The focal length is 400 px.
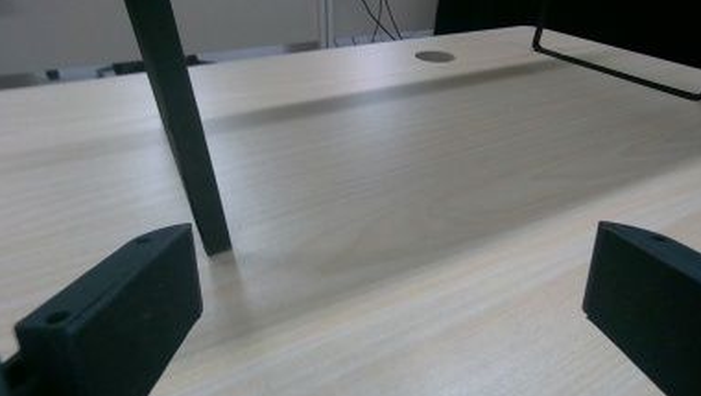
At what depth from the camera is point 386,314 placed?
205 mm

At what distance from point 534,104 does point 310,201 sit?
0.305m

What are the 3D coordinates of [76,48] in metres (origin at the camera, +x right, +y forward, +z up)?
(-0.909, 1.345, 0.496)

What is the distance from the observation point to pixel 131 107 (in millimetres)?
420

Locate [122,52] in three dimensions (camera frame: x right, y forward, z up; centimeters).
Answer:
(-78.7, 139.8, 50.3)

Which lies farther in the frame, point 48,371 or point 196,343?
point 196,343

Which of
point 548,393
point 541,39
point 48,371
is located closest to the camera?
point 48,371

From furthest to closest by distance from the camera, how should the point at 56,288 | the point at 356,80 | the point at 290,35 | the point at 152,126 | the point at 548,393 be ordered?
the point at 290,35
the point at 356,80
the point at 152,126
the point at 56,288
the point at 548,393

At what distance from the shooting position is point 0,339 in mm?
191

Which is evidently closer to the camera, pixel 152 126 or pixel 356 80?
pixel 152 126

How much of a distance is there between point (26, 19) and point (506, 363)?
165.0cm

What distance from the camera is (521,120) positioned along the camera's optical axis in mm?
407

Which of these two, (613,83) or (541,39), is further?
(541,39)

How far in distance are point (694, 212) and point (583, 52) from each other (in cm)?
45.5

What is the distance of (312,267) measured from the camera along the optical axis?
0.233 metres

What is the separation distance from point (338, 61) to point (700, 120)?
1.418 ft

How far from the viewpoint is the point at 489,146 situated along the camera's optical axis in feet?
1.169

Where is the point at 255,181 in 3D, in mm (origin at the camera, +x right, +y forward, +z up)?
(-72, 306, 12)

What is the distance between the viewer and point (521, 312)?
206 millimetres

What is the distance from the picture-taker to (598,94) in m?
0.479

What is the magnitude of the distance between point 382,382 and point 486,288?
3.24 inches

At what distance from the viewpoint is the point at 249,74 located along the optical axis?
51.5 cm

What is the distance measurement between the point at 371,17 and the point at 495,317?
1.720 m
